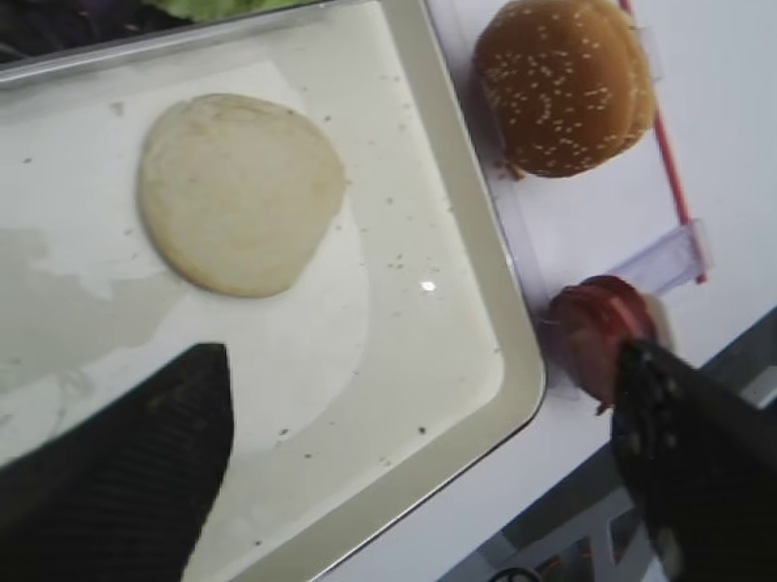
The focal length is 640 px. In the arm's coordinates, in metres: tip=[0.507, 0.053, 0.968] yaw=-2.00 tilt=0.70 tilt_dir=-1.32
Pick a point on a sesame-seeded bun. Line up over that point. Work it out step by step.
Sesame-seeded bun: pixel (559, 68)
Where the gripper would land: (181, 321)
Error right in the picture ≈ 0.145 m
Error up in the picture ≈ 0.111 m
Picture right, in the arm's axes = (cos(yaw), sin(yaw)) = (cos(-2.00), sin(-2.00)) = (-0.416, -0.909)
Picture up, in the arm's axes = (-sin(yaw), cos(yaw)) = (0.909, -0.416)
Move = error right × picture right + error up × picture up = 0.145 × (-0.416, -0.909) + 0.111 × (0.909, -0.416) = (0.041, -0.178) m
Target = tip + move = (0.507, 0.053) + (0.041, -0.178) = (0.548, -0.125) m
Distance to move = √(0.041² + (-0.178)²) = 0.183 m
Lined up to begin with (within 0.02 m)? 0.183 ≥ 0.02, so no
